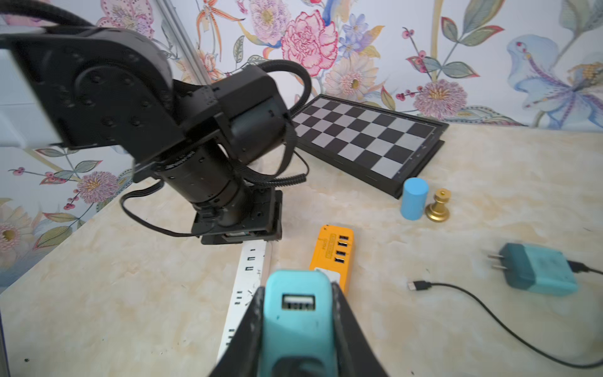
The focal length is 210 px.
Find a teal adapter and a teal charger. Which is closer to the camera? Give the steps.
Teal adapter: at (537, 267), depth: about 22.2 cm
Teal charger: at (298, 338), depth: about 7.5 cm
Compare the depths: 7.5 < 22.2
Closer to the camera: teal charger
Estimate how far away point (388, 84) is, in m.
0.48
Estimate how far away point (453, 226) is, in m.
0.30
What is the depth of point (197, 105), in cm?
15.0
